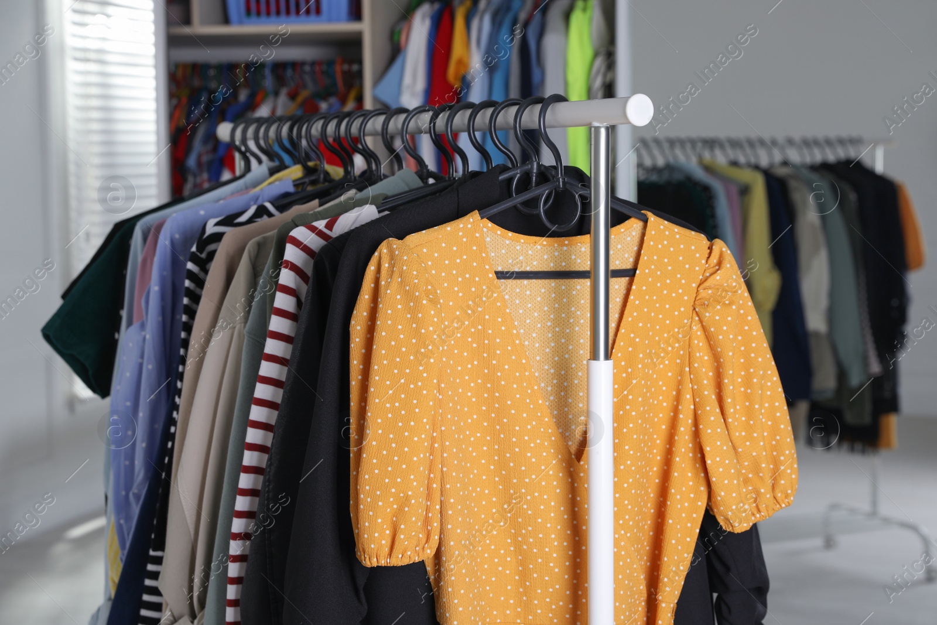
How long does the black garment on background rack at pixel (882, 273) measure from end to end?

0.61 meters

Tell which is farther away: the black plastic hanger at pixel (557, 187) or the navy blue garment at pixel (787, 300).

the navy blue garment

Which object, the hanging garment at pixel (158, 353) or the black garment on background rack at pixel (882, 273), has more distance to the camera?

the black garment on background rack

